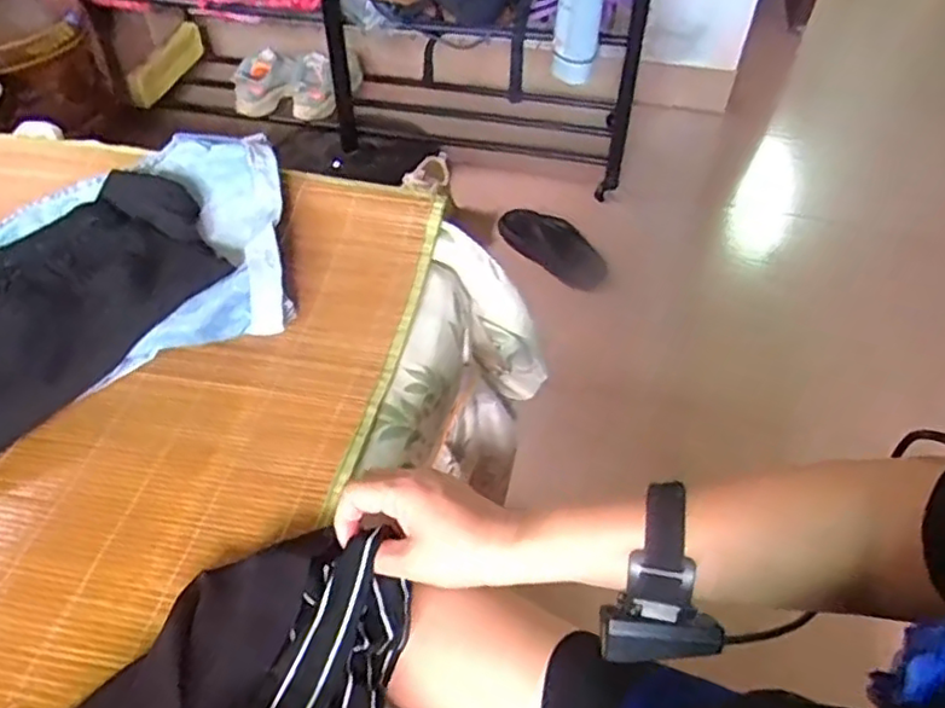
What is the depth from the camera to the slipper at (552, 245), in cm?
146.3
